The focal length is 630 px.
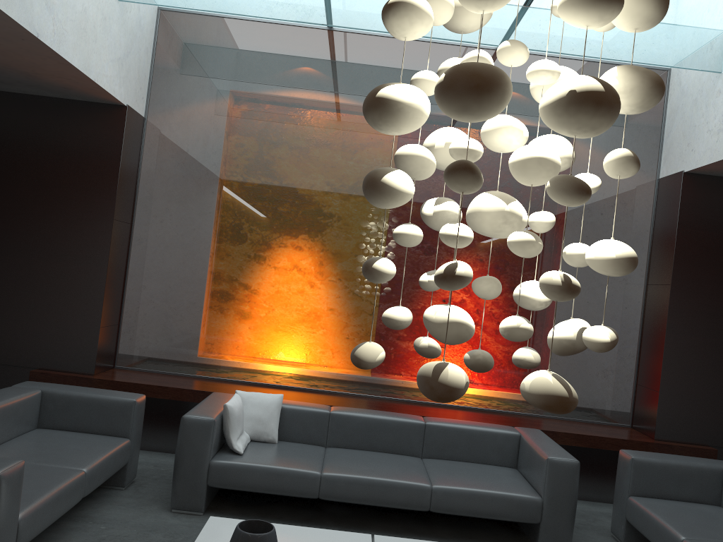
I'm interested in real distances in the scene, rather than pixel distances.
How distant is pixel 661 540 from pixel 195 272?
4.38 m

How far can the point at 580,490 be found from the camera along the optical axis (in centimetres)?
553

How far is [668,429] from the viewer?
554 centimetres

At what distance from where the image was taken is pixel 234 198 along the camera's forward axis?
6.01m

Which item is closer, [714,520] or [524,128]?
[524,128]

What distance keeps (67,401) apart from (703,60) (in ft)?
18.5

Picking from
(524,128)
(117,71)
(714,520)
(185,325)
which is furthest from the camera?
(185,325)

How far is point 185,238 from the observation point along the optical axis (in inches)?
236

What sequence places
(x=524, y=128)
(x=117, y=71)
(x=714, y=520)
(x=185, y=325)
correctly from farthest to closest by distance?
(x=185, y=325), (x=117, y=71), (x=714, y=520), (x=524, y=128)

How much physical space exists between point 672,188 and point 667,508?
2896 millimetres

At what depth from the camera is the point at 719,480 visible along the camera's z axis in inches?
179

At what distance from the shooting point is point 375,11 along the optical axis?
513 centimetres

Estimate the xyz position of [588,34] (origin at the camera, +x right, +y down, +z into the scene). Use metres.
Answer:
(1.86, -1.95, 5.14)

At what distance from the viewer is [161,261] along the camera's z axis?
600 cm

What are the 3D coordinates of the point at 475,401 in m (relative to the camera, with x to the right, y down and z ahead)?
(1.09, 1.25, 6.00)

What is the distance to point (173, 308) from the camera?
5.99 m

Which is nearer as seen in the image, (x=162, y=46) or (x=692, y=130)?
(x=692, y=130)

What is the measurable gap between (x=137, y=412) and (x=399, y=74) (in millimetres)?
3848

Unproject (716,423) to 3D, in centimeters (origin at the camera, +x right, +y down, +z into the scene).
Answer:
(315, 135, 555)

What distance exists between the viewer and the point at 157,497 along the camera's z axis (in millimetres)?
4446

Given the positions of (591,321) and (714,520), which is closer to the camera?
(714,520)

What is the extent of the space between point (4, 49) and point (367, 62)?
10.2 ft

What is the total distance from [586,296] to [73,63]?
483cm
